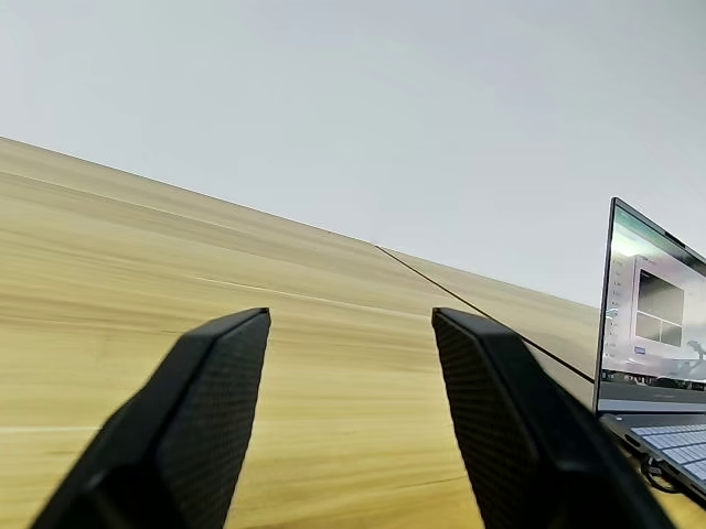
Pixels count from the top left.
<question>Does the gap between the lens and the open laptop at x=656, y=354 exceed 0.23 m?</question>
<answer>yes</answer>
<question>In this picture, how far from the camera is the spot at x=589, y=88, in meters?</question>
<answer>0.662 m</answer>
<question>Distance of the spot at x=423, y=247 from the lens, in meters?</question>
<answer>0.696 m</answer>
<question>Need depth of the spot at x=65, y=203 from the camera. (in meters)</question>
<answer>0.343 m</answer>
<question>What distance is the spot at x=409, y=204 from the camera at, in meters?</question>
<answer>0.652 m</answer>
